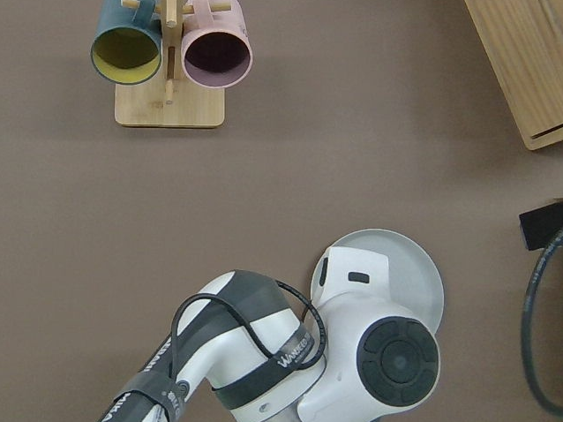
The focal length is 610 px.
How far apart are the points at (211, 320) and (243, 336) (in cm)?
3.0
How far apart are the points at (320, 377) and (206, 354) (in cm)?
10.2
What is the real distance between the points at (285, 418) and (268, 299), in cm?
9.6
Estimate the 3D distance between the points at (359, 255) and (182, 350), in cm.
24.4
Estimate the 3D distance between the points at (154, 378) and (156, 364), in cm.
1.8
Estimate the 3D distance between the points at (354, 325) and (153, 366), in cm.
16.5
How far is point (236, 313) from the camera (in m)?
0.505
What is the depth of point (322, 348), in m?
0.546
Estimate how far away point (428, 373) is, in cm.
47.6
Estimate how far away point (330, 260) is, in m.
0.634
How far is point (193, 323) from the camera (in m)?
0.506
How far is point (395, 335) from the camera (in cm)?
47.7
